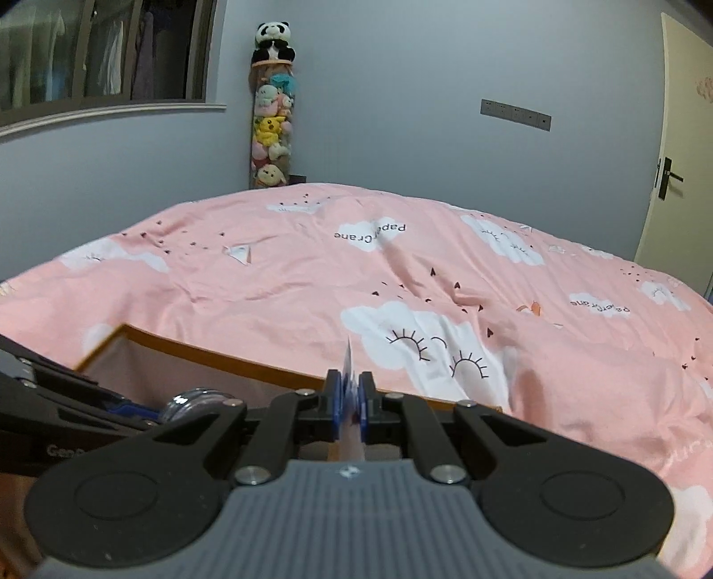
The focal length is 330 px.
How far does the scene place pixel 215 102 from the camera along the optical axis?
5.240 feet

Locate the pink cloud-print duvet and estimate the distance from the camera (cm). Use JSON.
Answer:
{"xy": [401, 276], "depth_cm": 61.4}

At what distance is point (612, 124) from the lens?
130.8cm

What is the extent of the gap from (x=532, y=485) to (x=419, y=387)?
0.301 metres

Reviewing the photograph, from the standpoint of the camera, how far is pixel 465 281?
557 millimetres

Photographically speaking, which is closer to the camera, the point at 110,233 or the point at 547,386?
the point at 547,386

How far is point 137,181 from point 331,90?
1.305 m

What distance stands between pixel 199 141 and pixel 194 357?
5.966 feet

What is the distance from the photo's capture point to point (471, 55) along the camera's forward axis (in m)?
1.485

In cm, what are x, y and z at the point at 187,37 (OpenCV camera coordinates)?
(-108.0, -172.3, 147.1)

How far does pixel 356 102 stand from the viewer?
1.831m

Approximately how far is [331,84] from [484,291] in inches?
75.11

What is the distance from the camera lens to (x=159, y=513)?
0.040 metres

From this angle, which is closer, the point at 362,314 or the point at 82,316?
the point at 82,316

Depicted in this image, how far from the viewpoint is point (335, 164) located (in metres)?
2.065

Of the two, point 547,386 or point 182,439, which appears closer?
point 182,439

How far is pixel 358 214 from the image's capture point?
80.6cm

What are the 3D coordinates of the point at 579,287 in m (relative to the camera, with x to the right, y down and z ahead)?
(0.540, -0.028, 0.661)
